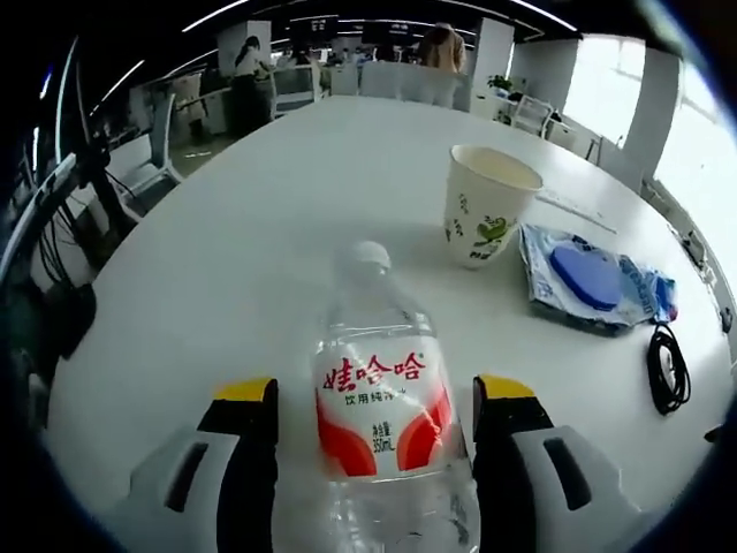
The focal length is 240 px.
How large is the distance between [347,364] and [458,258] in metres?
0.133

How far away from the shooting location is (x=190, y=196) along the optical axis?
0.245 m

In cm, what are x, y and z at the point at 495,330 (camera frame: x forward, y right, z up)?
(14.7, 8.1, -3.8)

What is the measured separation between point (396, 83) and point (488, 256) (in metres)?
0.914

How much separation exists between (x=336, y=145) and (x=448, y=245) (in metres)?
0.262

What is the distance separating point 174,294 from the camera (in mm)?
148

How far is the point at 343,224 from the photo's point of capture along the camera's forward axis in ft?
0.686

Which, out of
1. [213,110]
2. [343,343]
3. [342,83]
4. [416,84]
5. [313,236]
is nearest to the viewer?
[343,343]

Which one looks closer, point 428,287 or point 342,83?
point 428,287

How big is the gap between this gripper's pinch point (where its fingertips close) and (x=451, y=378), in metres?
0.048

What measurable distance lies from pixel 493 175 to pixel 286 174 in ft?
0.769

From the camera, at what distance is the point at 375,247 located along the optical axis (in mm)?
133

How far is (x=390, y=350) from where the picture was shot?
0.080m

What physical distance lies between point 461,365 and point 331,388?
8.8 centimetres

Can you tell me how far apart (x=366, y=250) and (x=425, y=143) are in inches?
13.03

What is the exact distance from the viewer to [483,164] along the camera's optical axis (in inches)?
6.36

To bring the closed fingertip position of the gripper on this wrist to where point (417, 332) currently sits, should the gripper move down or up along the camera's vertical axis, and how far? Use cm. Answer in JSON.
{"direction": "up", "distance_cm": 2.8}

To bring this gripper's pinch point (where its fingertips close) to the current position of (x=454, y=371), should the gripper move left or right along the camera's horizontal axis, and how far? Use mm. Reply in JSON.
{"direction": "right", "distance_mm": 49}

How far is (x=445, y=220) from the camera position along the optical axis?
176 mm

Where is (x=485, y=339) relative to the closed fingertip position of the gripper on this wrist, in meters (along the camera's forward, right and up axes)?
(0.018, 0.074, 0.008)

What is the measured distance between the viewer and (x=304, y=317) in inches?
5.81

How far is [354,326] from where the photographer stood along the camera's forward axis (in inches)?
3.55

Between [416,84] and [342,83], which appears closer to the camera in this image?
[416,84]

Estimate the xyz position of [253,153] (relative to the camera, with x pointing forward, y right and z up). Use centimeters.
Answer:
(32.6, -19.8, 19.5)

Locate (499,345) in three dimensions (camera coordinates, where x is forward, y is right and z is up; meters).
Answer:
(0.140, 0.081, -0.047)

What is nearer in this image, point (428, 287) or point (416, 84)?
point (428, 287)

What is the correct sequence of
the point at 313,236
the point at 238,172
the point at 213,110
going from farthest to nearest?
1. the point at 213,110
2. the point at 238,172
3. the point at 313,236
